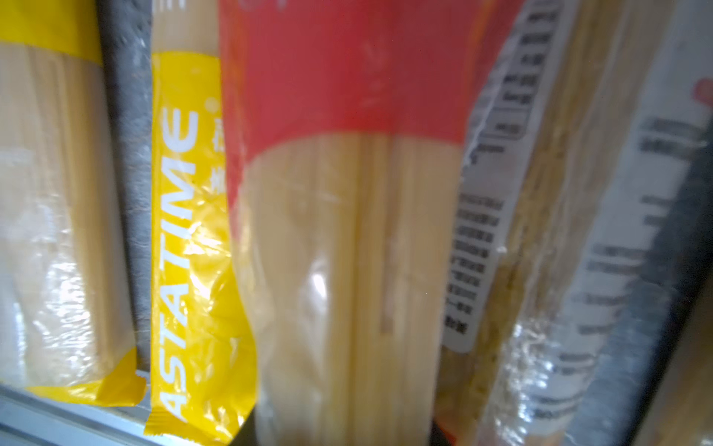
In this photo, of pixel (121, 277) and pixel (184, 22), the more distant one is pixel (121, 277).
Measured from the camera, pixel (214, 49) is 7 cm away.
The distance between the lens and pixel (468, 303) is 8 cm.
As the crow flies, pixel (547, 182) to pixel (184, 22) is 11 cm.
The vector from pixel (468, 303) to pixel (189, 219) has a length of 9 cm.
